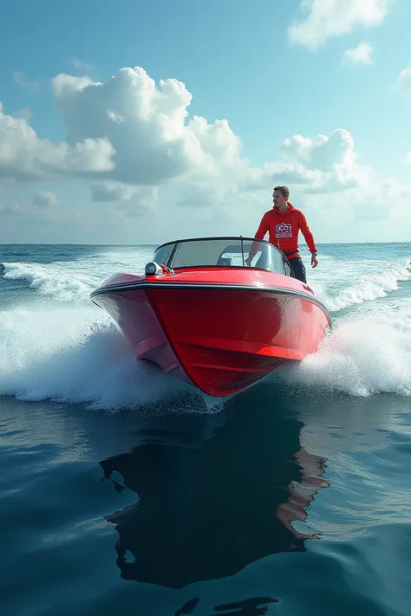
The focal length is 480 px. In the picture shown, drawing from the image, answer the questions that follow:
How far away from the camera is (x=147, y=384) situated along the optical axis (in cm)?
539

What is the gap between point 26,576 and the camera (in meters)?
2.20

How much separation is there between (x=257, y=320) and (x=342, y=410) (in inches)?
53.6

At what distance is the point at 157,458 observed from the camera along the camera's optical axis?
372 cm

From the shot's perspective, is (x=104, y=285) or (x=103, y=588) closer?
(x=103, y=588)

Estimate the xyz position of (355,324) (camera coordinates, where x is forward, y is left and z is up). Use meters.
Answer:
(7.78, -2.46, -0.27)

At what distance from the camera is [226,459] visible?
3668 mm

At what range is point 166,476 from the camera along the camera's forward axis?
3381mm

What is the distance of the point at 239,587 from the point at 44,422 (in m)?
2.96

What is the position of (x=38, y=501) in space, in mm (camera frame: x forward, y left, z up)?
(2930, 1028, -1191)

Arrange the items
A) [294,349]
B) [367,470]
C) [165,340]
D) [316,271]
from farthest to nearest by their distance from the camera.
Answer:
[316,271], [294,349], [165,340], [367,470]

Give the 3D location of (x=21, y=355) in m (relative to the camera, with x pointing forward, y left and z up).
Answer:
(6.21, 2.41, -0.62)

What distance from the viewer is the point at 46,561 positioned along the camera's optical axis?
91.0 inches

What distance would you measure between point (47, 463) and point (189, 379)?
1.55 metres

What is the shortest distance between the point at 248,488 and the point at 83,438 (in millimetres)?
1649

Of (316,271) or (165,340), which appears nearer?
(165,340)

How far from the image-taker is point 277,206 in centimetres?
664

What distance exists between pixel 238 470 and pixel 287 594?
1.38m

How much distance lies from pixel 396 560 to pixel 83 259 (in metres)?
22.8

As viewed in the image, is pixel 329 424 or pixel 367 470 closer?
pixel 367 470

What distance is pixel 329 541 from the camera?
249cm

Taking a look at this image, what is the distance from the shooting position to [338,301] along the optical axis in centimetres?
1261

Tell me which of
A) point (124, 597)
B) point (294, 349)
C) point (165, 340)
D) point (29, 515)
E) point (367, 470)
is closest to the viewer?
point (124, 597)
